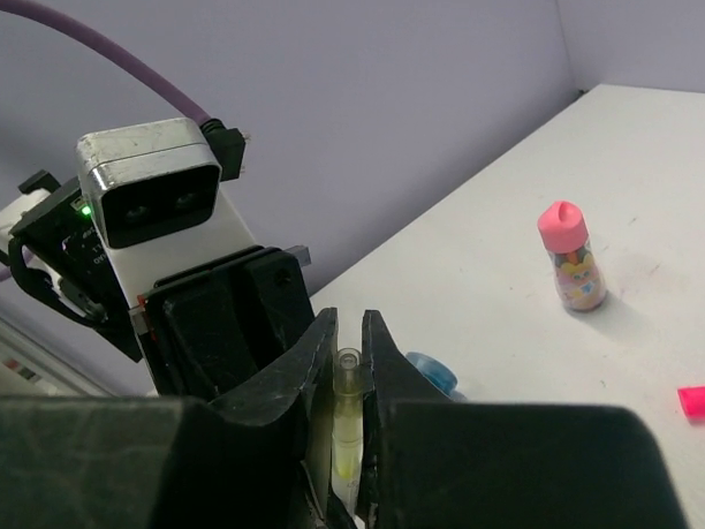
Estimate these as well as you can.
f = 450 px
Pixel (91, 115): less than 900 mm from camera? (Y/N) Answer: Y.
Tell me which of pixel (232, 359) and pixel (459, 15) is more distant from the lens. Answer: Pixel (459, 15).
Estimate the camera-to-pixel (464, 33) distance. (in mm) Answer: 734 mm.
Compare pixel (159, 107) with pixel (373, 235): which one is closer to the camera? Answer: Pixel (159, 107).
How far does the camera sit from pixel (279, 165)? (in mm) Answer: 706 mm.
